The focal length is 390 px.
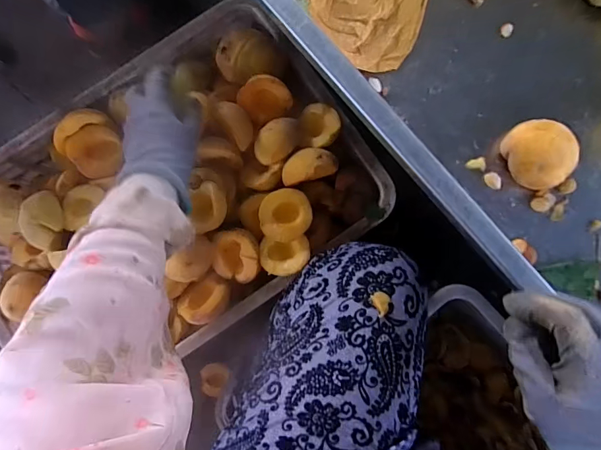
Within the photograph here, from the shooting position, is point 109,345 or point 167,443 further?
point 109,345

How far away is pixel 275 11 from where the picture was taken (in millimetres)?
340

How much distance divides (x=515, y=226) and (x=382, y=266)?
0.432 feet

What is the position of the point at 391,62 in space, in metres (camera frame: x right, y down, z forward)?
(0.090, -0.160, 0.387)

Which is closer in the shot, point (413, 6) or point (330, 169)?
point (413, 6)

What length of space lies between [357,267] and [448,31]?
257 millimetres

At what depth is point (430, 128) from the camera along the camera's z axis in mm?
384

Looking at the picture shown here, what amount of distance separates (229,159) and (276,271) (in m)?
0.156

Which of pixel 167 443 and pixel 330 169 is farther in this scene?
pixel 330 169

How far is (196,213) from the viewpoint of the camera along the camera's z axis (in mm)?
468

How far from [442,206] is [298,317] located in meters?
0.196

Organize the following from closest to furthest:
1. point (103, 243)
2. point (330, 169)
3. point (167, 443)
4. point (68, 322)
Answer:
point (167, 443) < point (68, 322) < point (103, 243) < point (330, 169)

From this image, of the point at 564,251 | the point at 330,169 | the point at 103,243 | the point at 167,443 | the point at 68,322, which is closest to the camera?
the point at 167,443

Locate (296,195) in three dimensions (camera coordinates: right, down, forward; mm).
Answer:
(-5, -36, 483)

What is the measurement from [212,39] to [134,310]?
410 millimetres

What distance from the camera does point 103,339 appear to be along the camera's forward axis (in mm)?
266

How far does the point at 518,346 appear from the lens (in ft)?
0.899

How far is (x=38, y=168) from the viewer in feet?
1.924

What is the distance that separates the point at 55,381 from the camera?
218 mm

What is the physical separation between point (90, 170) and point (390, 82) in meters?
0.390

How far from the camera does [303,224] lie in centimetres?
48.0

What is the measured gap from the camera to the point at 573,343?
0.244 metres

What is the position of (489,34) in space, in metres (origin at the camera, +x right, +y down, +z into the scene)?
(0.191, -0.192, 0.396)
